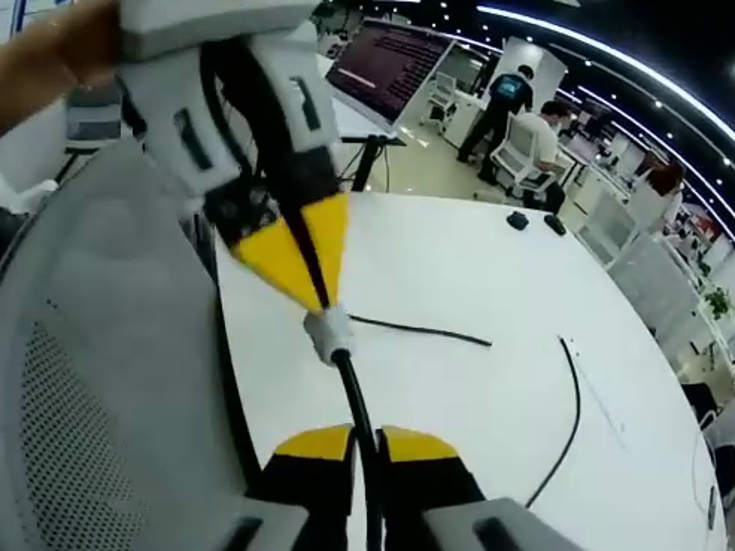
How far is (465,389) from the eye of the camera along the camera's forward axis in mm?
383

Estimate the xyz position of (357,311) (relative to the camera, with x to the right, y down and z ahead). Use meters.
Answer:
(-0.014, 0.049, 0.422)

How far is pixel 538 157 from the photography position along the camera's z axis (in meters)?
2.217

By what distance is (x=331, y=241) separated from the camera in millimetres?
126

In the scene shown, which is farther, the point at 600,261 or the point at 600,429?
the point at 600,261

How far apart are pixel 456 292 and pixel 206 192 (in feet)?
1.570

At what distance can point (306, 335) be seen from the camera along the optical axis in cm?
37.0

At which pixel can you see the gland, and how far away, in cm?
(327, 332), 12.5 cm

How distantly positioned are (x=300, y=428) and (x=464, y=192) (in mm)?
2879

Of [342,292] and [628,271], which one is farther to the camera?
[628,271]

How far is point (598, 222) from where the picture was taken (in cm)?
182.3

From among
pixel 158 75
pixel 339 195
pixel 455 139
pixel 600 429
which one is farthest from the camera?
pixel 455 139

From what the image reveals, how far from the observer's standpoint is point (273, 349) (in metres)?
0.342

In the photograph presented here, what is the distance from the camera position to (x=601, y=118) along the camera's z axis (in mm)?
2258

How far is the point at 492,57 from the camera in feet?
14.790

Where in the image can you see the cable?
[358,411]

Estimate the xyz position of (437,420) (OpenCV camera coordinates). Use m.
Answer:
(0.083, 0.172, 0.339)

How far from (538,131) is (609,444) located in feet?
8.201

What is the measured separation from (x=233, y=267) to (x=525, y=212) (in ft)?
3.012
